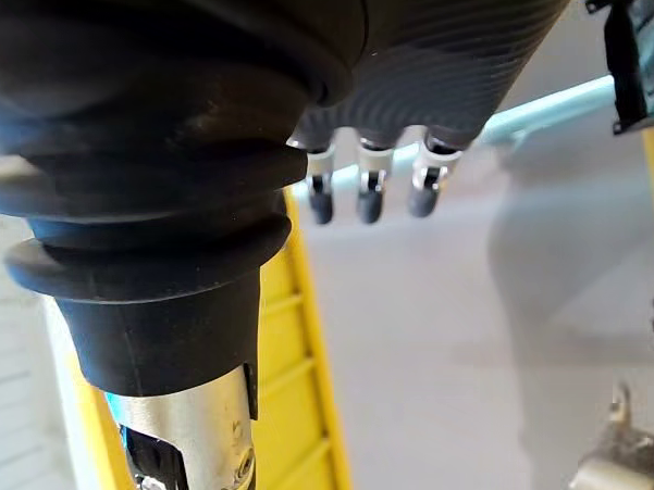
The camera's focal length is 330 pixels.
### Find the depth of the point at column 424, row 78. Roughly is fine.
Depth: 8 cm.

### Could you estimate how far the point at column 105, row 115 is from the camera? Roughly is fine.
Approximately 5 cm.

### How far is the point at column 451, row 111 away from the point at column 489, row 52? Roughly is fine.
Around 2 cm.

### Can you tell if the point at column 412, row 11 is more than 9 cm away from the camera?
nope

